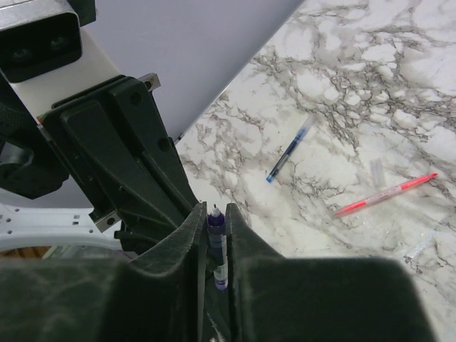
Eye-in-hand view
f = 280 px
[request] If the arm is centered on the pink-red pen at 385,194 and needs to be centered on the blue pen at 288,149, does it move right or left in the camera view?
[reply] Left.
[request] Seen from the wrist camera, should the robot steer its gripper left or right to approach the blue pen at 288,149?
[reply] Right.
